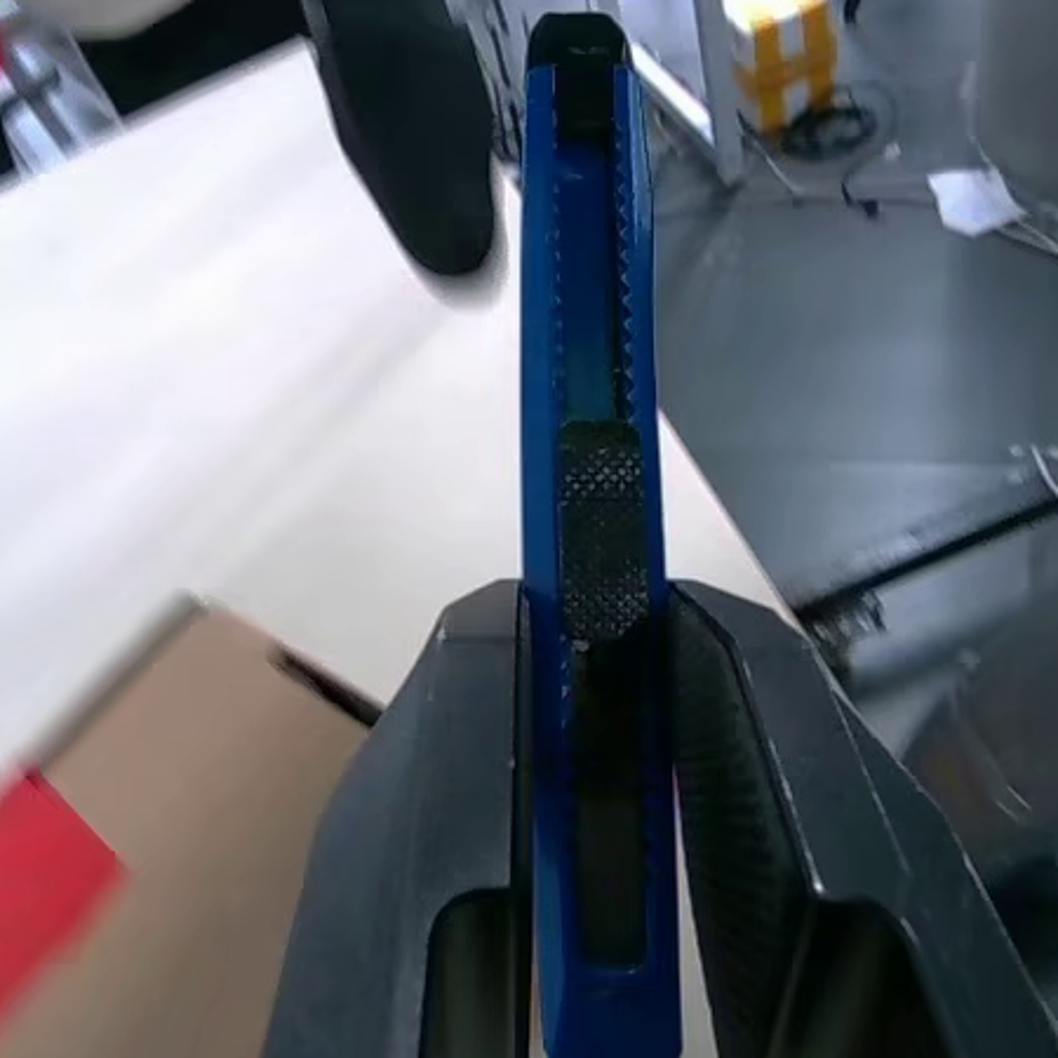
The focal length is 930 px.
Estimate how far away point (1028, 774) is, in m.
0.42
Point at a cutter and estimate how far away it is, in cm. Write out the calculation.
Pixel: (588, 436)
Opposite edges: (521, 558), (665, 554)
Apparent size = sqrt((665 - 521)^2 + (558 - 554)^2) = 144 px
True size ≈ 1.5 cm
Depth = focal length * true size / apparent size = 930 * 1.5 / 144 = 9.7 cm
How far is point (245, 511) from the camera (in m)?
0.32
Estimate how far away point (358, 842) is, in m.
0.06
